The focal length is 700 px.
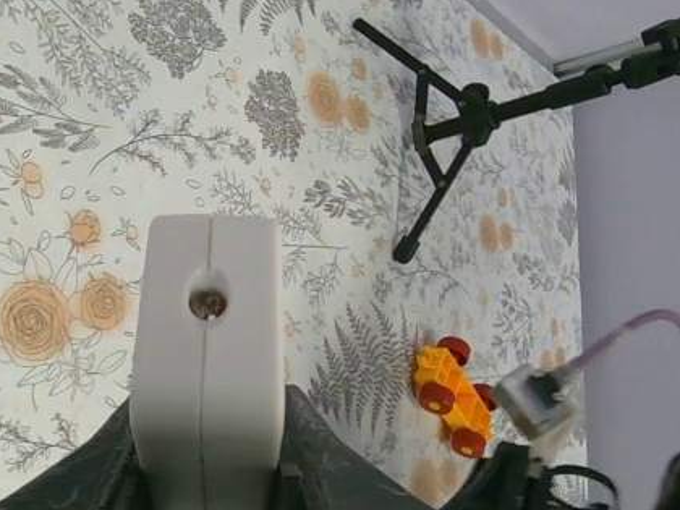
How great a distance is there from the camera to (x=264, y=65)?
474 mm

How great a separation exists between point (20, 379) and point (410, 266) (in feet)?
1.172

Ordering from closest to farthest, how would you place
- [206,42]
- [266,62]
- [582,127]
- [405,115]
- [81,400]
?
[81,400] < [206,42] < [266,62] < [405,115] < [582,127]

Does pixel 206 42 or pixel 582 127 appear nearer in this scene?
pixel 206 42

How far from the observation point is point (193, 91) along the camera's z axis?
0.417 meters

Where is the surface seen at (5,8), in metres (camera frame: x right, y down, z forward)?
(-0.161, -0.119, 0.324)

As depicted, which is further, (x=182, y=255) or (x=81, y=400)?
(x=81, y=400)

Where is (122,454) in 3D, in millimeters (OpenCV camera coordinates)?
(-32, 29, 97)

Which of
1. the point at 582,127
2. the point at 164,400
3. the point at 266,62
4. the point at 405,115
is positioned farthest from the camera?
the point at 582,127

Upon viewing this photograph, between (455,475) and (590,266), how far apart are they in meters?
0.420

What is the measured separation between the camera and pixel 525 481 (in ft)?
1.306

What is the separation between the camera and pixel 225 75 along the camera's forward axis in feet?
1.450

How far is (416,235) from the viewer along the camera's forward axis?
0.567 meters

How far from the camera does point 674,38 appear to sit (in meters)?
0.488

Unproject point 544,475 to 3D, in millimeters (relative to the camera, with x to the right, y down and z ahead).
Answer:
(114, 126, 406)

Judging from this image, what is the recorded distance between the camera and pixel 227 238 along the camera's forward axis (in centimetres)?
10.3

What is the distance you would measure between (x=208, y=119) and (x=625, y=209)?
65.3cm

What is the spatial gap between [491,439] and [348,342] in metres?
0.237

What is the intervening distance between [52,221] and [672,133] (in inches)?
31.04

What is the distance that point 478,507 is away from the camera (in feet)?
1.287

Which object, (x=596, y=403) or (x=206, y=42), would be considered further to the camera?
(x=596, y=403)

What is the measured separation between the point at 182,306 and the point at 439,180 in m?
0.488

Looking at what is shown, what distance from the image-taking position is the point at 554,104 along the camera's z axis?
0.542 metres
